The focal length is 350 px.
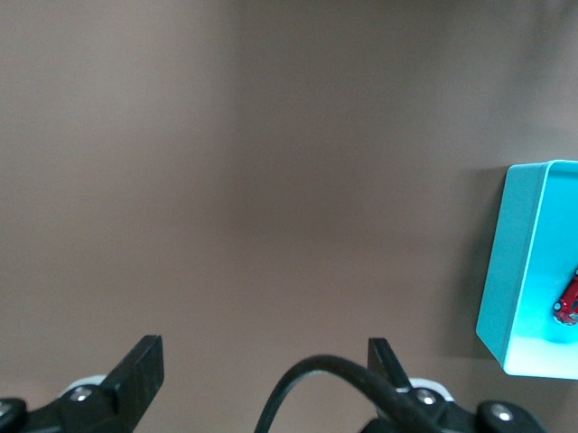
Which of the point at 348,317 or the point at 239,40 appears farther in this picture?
the point at 348,317

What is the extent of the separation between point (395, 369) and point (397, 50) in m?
0.46

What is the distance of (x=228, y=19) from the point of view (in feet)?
1.51

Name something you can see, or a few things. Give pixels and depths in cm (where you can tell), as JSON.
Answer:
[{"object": "box", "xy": [524, 271], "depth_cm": 44.6}, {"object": "black cable", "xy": [350, 371]}, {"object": "toy", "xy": [568, 302]}]

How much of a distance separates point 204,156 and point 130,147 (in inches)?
4.15

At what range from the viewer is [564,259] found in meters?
0.53

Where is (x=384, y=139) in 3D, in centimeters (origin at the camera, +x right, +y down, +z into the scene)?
(13.0, -11.0, 48.9)

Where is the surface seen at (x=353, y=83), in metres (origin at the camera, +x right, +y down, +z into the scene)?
(0.085, -0.184, 0.475)

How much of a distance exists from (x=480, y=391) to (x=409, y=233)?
29.6cm

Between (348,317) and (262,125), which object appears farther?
(348,317)

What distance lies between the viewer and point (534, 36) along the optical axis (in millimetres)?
466

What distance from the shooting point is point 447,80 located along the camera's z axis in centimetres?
47.5

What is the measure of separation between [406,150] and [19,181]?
558 millimetres

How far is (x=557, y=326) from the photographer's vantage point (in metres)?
0.55

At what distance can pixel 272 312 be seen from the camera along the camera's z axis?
1.760 feet

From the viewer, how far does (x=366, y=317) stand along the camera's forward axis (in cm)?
53.9

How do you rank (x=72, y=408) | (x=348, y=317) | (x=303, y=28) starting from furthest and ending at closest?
(x=348, y=317), (x=303, y=28), (x=72, y=408)

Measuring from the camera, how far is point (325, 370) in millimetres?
134
